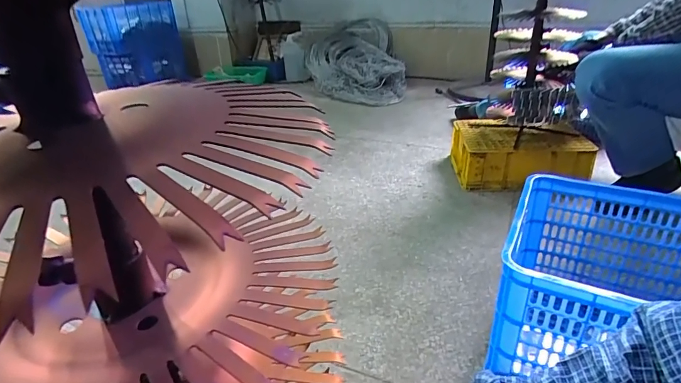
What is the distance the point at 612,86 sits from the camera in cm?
92.4

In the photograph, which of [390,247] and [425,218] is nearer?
[390,247]

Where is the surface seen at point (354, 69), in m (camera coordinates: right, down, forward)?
(0.086, -0.778, 2.577)

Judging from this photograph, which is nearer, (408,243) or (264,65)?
(408,243)

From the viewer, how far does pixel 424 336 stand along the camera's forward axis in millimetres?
802

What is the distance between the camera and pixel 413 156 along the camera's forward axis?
5.240 ft

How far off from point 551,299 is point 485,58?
2192mm

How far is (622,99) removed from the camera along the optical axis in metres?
0.922

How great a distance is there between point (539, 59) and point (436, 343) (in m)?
0.970

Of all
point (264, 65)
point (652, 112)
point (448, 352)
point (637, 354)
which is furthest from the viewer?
point (264, 65)

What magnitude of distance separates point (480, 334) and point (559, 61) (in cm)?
89.4

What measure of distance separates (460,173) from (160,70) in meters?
2.089

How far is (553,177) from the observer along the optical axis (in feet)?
2.636

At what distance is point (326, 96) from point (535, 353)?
206.6 cm

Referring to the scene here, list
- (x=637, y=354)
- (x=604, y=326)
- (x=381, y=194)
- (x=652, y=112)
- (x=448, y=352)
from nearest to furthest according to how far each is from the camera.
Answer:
(x=637, y=354) < (x=604, y=326) < (x=448, y=352) < (x=652, y=112) < (x=381, y=194)

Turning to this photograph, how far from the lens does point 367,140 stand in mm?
1791

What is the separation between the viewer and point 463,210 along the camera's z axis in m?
1.201

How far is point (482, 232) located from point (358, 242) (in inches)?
13.58

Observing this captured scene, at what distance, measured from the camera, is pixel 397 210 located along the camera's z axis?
1238mm

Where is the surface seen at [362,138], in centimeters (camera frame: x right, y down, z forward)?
(9.7, -23.9, 181.9)

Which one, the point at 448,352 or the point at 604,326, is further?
the point at 448,352

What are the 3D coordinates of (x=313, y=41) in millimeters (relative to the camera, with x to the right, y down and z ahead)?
(-181, -1013, 2736)

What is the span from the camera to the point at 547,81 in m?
1.250
